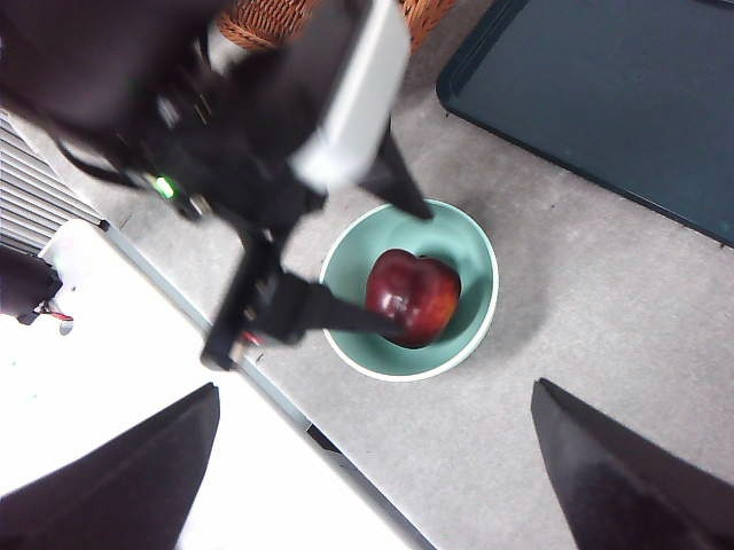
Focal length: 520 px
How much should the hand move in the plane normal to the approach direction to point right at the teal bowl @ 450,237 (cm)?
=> Go 5.1 cm to the right and 3.4 cm down.
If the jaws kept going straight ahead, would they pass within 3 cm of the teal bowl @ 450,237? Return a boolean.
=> False
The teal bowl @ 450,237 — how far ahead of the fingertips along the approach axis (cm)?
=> I'd say 23.8 cm.
